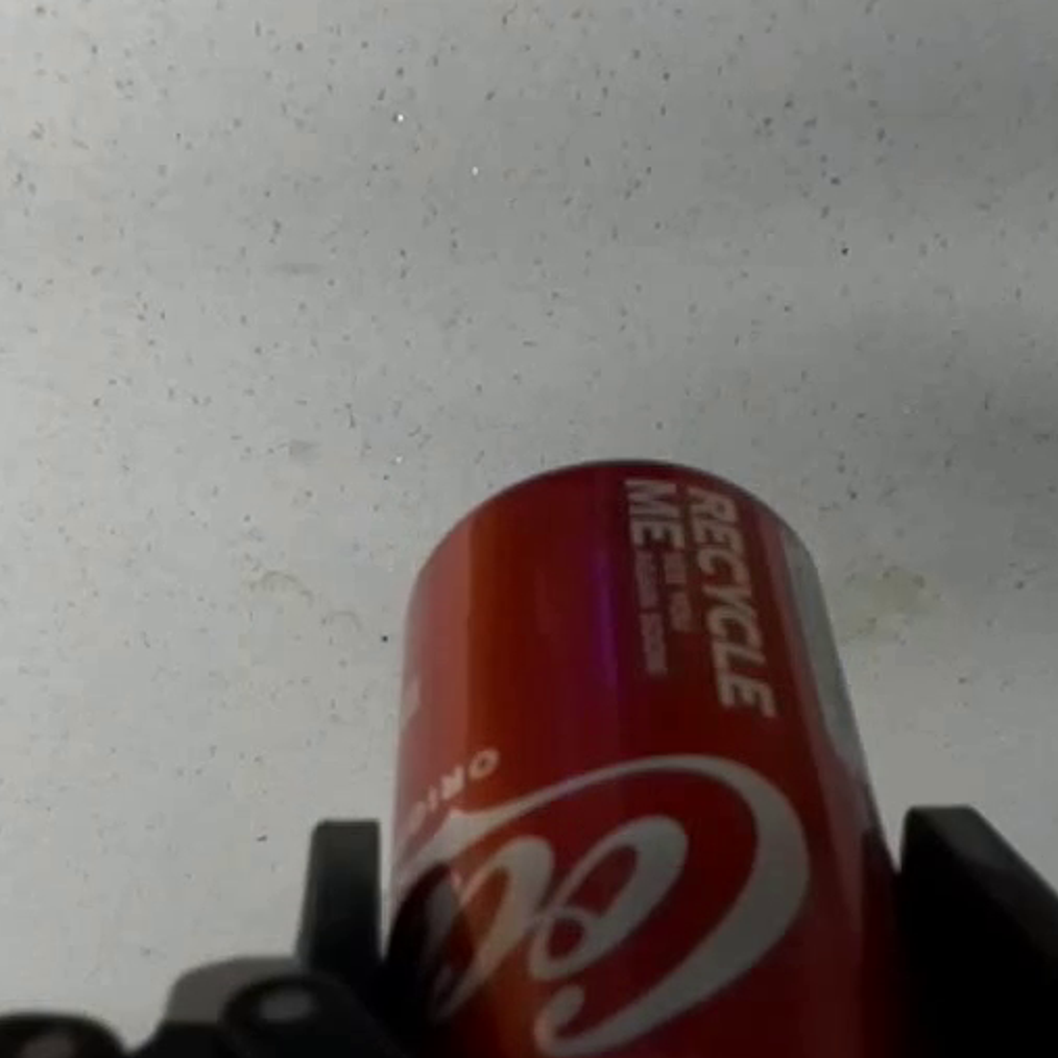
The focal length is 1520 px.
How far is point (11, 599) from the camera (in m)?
0.649
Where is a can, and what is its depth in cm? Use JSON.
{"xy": [610, 645], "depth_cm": 16.3}
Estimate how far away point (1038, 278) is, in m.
0.534
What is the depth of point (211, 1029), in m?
0.125
